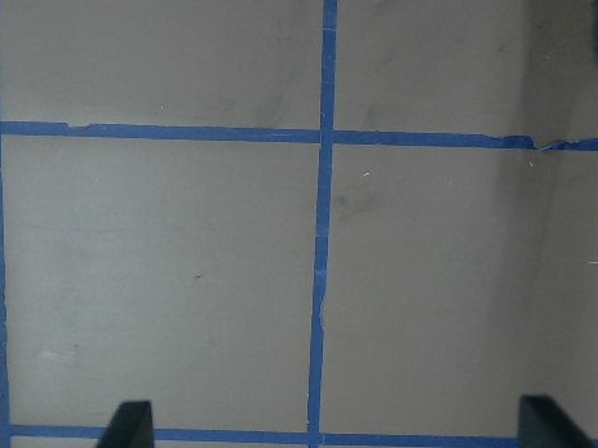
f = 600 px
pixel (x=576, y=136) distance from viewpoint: 44 centimeters
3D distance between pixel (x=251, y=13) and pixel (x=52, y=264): 24 centimeters
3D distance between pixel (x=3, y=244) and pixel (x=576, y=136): 44 centimeters
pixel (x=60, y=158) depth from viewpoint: 44 centimeters
